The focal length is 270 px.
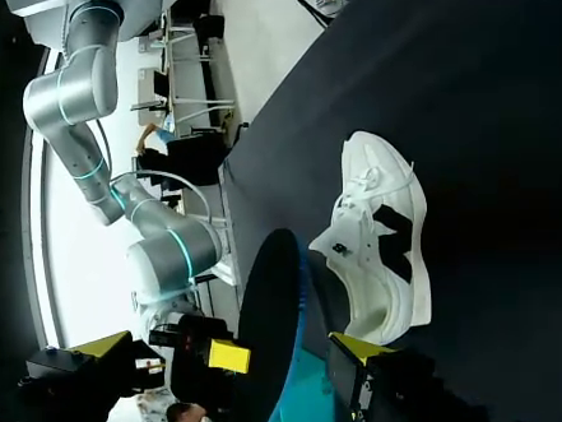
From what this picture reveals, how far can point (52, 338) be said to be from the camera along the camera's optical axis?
1.933m

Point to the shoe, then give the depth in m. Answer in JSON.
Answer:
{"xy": [376, 244], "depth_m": 0.305}

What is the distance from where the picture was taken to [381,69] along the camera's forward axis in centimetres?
34.5

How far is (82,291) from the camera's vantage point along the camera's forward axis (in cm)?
246.2

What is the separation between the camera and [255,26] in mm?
2247

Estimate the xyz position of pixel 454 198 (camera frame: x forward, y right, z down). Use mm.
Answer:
(281, 215, -20)

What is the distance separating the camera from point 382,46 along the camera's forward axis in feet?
1.085

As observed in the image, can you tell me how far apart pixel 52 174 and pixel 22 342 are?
2201 millimetres

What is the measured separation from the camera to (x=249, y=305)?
23.0 cm

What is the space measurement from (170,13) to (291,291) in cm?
452.0

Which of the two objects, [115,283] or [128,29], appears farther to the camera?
[115,283]

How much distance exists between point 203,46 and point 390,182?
4603 millimetres

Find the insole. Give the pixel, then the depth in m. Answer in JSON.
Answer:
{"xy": [272, 325], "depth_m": 0.187}

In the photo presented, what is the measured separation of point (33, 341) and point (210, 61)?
15.333ft

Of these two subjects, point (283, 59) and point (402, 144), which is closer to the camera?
point (402, 144)

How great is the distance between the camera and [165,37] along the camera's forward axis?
3.016m

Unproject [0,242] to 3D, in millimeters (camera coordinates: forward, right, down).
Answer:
(1799, -3173, 276)

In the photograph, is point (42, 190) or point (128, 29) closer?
point (128, 29)

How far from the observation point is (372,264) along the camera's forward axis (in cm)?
29.5
